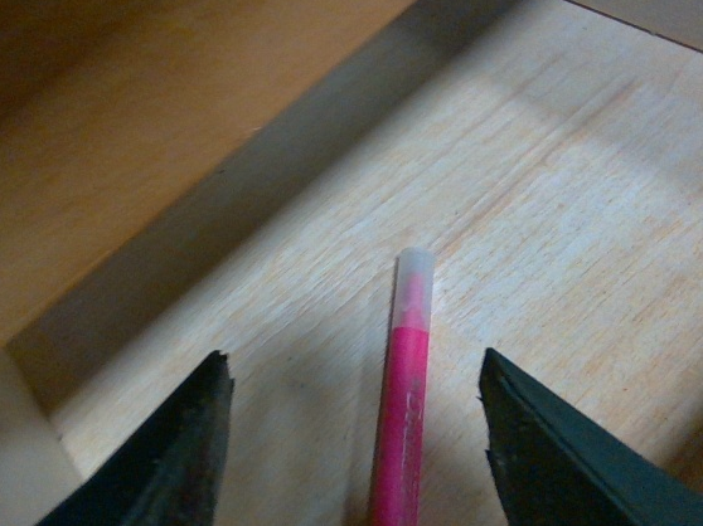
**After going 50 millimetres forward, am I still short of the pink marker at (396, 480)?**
No.

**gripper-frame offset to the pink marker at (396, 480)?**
Right: 23 millimetres, then down: 79 millimetres, then forward: 33 millimetres.

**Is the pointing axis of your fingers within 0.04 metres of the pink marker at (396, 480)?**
No.

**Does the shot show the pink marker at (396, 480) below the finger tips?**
Yes.

